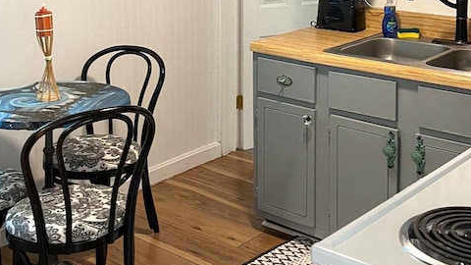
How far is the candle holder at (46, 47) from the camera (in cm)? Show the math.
Edges: (45, 6), (48, 102)
Real size ≈ 38.6 cm
Apparent size = √((48 - 45)² + (102 - 6)²) = 96 px
Focal length ≈ 790 px
Distance = focal length × real size / apparent size = 790 × 38.6 / 96 = 317.6 cm
